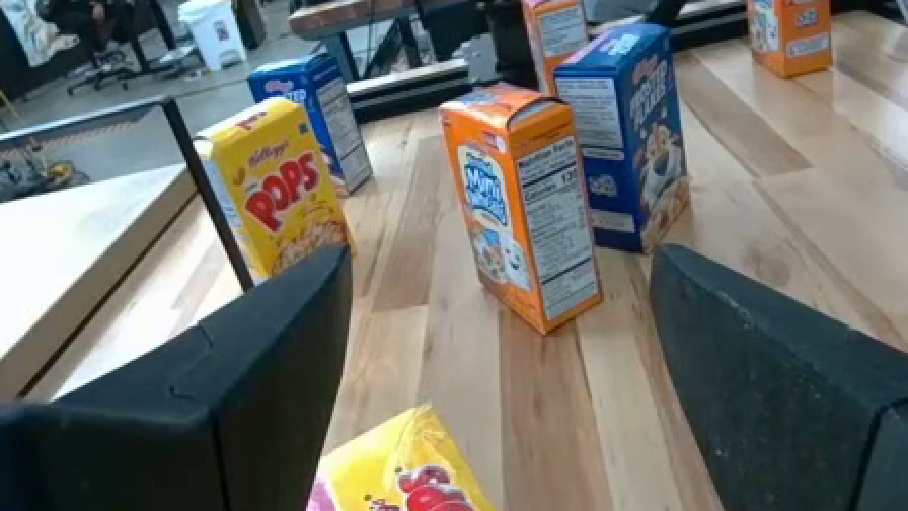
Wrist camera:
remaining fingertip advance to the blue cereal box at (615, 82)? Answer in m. 0.254 m
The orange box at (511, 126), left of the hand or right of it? right
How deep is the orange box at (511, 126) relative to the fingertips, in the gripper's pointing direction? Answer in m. 0.206 m
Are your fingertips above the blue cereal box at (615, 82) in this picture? no
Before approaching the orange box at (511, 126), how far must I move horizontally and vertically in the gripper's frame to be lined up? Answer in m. right by 0.019 m; down by 0.037 m
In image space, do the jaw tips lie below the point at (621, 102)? yes
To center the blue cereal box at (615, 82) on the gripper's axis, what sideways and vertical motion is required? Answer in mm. right by 79 mm; down by 26 mm
